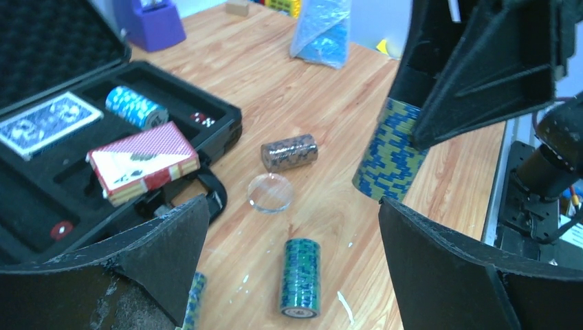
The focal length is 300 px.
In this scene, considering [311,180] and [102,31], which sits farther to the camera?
[102,31]

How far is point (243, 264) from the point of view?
0.319 meters

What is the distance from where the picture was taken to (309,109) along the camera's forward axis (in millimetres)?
511

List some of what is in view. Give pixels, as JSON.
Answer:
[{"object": "clear round disc", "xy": [270, 192]}]

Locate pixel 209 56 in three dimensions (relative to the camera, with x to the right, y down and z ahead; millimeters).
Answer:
(-172, -220, 583)

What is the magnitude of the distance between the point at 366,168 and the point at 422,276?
0.110 meters

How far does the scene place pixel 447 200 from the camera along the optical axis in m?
0.414

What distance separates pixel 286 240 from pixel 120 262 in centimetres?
24.7

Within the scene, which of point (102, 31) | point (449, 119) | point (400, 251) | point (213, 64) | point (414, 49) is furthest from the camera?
point (213, 64)

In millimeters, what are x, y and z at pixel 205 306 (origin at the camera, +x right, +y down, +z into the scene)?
(-89, 135, 287)

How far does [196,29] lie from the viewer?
0.650 metres

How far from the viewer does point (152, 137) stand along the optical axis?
0.323 metres

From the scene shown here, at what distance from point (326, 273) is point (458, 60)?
24.4cm

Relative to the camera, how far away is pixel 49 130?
1.086 ft

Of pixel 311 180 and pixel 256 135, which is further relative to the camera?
pixel 256 135

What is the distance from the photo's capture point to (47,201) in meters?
0.294

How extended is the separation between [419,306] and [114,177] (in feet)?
0.936

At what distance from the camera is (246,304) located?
0.960 feet
